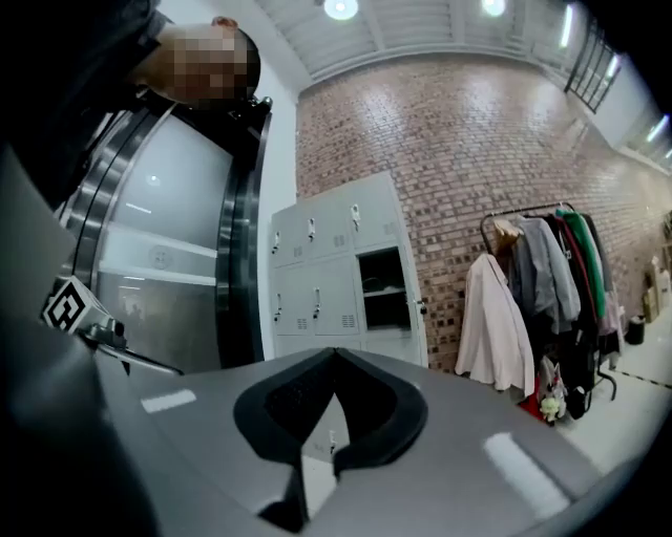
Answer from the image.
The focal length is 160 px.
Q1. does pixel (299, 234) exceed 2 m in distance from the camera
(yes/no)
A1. No

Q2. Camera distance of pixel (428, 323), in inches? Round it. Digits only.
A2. 40

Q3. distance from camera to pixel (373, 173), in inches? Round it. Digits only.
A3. 53

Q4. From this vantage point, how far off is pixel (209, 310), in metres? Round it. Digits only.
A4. 0.79

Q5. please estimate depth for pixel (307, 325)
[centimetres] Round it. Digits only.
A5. 89

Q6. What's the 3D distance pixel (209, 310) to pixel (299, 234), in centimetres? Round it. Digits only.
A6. 75

